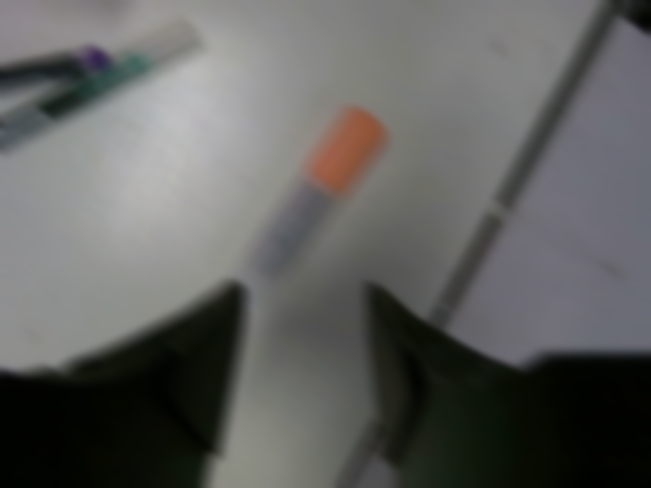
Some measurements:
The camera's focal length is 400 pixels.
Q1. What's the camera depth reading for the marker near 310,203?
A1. 207 millimetres

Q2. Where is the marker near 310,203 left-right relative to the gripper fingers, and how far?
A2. 1 millimetre right

